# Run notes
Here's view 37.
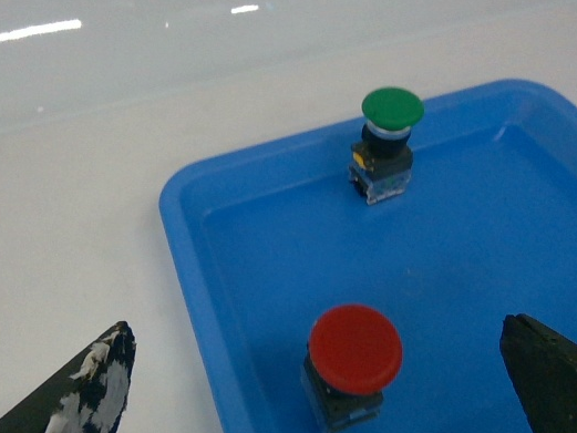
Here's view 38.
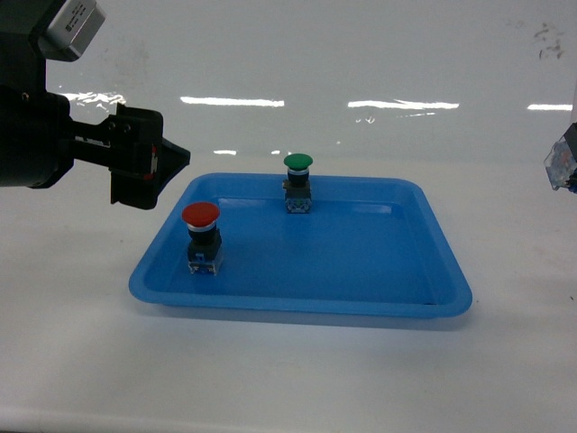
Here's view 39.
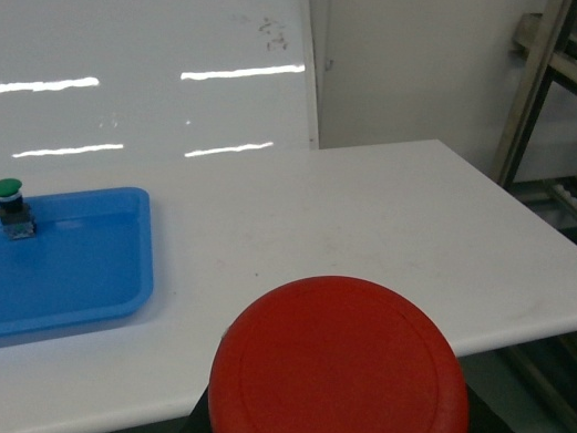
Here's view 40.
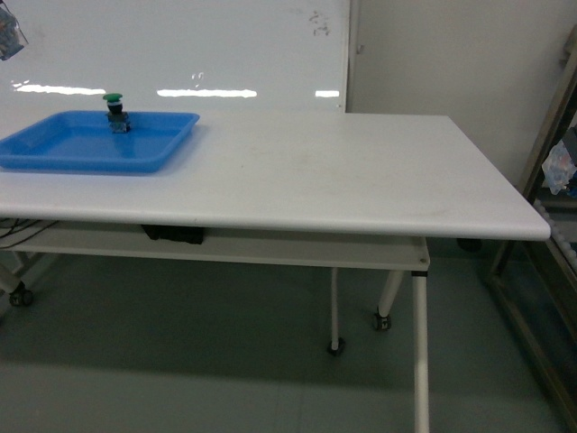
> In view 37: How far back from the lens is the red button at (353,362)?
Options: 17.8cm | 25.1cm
17.8cm
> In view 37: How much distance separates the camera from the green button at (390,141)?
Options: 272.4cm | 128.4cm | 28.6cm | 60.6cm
28.6cm
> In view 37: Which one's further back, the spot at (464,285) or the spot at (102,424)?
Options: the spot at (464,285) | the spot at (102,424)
the spot at (464,285)
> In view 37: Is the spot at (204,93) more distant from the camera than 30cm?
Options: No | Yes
Yes
